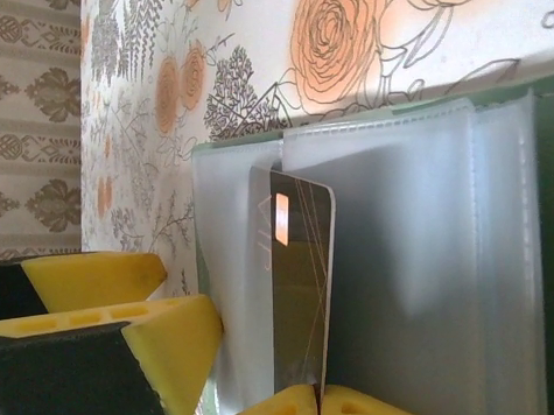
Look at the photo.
(1) Kindly provide the distance between the spot at pixel (292, 254) and the spot at pixel (145, 132). Measure in centimeters.
Solution: That's roughly 20.4 centimetres.
(2) Judging from the image, how far is the spot at pixel (149, 368) from the spot at pixel (69, 258) in centimeters?
Solution: Close to 12.5 centimetres.
(3) How far off is the spot at pixel (229, 14) from the spot at pixel (254, 264) in centimeters?
Solution: It comes to 9.7 centimetres.
(4) Depth of the spot at pixel (145, 132) from the viewer in centimeters?
Solution: It's 28.3 centimetres away.
(5) What's the depth to the spot at pixel (69, 258) in centimeters?
Solution: 22.4 centimetres, roughly.
(6) please estimate depth for the spot at pixel (229, 14)
Measure in centimeters.
Solution: Approximately 17.3 centimetres.
(7) camera to the spot at pixel (292, 254) longer than camera to the spot at pixel (42, 236)? (Y/N)
Solution: N
(8) please estimate depth for the spot at pixel (254, 264)
Measure in centimeters.
Solution: The camera is 13.1 centimetres from the spot at pixel (254, 264).
